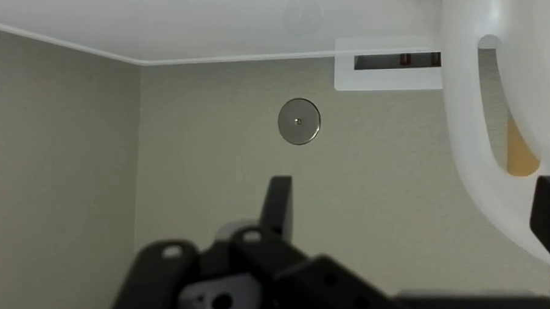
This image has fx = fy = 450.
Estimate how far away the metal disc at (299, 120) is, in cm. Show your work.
Actual span ≈ 9.6 cm
Opposite edges: (299, 98), (299, 144)
Span in the image = 144 − 98 = 46 px
Distance from the camera = focal length × actual span / span in the image = 450 × 9.6 / 46 = 93.9 cm
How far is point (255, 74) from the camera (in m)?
0.965
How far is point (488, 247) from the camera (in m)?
0.812
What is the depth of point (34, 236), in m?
0.849
